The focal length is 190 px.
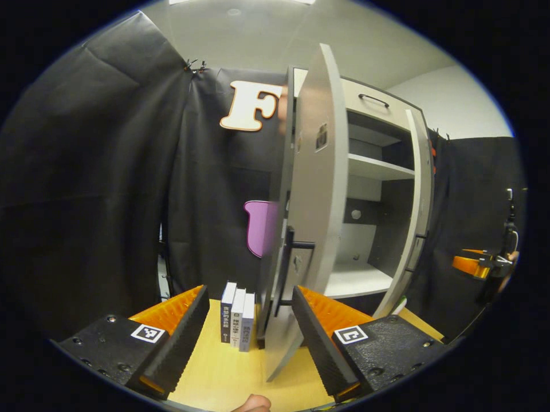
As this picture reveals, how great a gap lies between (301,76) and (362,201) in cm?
58.8

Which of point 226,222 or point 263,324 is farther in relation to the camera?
point 226,222

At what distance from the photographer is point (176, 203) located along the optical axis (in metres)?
0.634

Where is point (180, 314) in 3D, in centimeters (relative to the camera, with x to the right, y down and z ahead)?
(-5.6, 7.8, 8.4)

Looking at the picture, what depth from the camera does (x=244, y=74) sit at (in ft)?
2.156

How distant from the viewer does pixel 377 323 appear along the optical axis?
6.7cm

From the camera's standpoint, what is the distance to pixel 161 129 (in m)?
0.490

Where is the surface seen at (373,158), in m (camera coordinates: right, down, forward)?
(0.443, -0.239, 0.708)

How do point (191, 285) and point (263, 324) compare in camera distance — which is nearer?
point (263, 324)

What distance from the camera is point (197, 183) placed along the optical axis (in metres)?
0.677

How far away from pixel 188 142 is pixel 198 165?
0.119 meters

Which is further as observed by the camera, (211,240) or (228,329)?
(211,240)

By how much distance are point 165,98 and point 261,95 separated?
410 millimetres

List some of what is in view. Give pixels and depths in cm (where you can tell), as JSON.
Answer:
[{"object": "cabinet", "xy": [380, 171], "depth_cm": 54.3}, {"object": "wooden desk", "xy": [225, 377]}, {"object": "dark handle", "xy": [285, 269]}]

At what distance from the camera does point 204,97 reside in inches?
25.53

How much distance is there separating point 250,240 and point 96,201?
59.1cm

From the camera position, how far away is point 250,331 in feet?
1.383

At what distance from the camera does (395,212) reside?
62.4 cm
